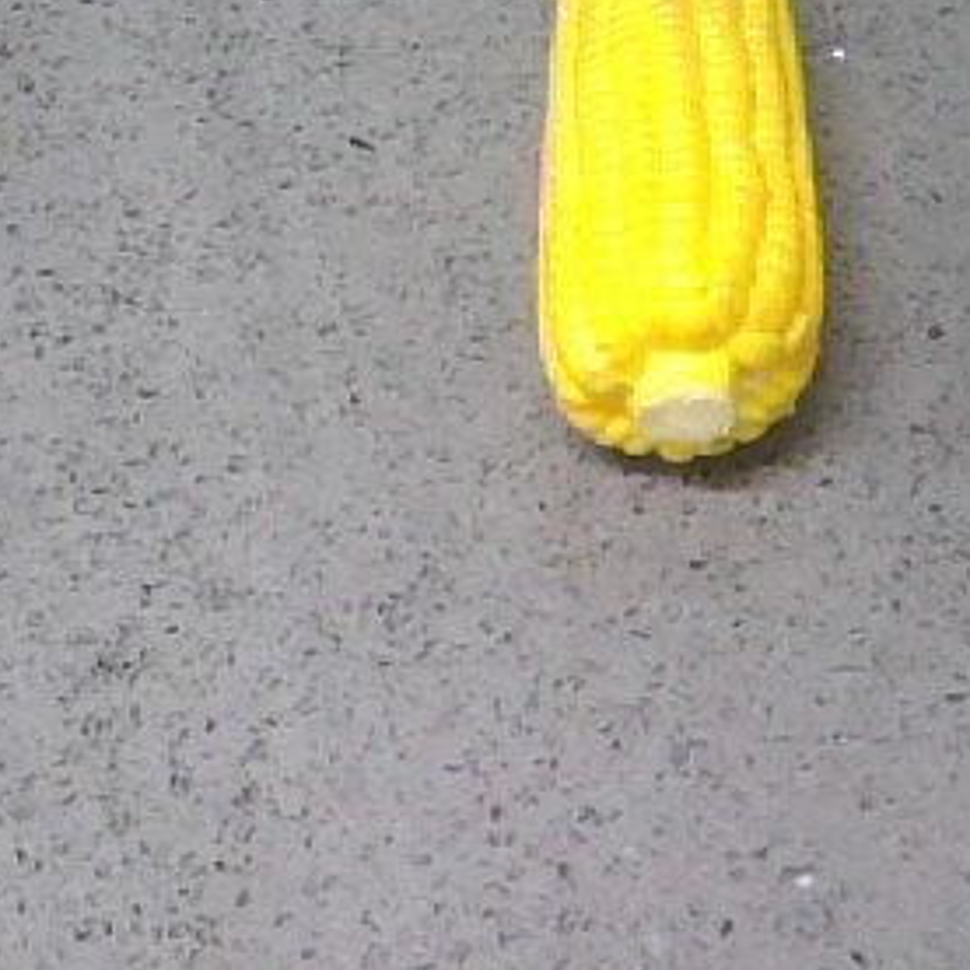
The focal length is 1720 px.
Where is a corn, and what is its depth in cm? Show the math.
Location: (681, 250)
Edges: (548, 136), (807, 136)
Span in pixels = 807 − 548 = 259 px
Actual span ≈ 4.7 cm
Distance = focal length × actual span ÷ span in pixels = 1720 × 4.7 ÷ 259 = 31.2 cm
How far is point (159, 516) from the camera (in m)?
0.32
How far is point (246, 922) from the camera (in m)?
0.27
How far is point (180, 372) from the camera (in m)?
0.34
